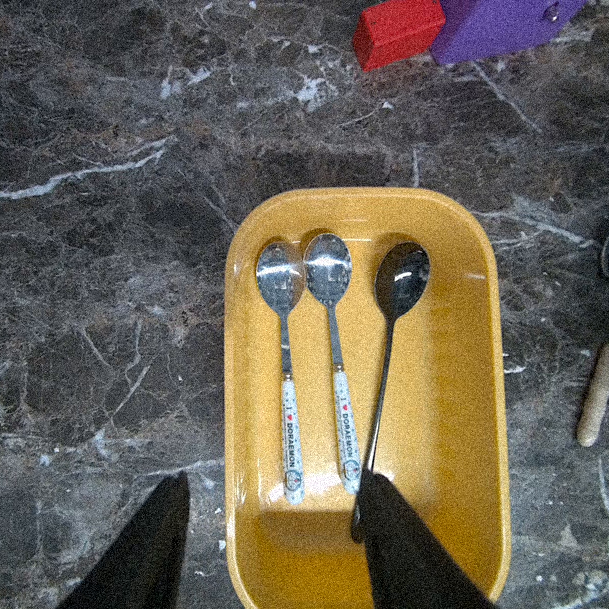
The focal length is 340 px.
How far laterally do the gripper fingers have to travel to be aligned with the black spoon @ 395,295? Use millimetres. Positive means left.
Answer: -93
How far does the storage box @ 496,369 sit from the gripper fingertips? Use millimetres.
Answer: 171
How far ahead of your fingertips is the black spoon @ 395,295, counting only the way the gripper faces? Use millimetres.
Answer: 162
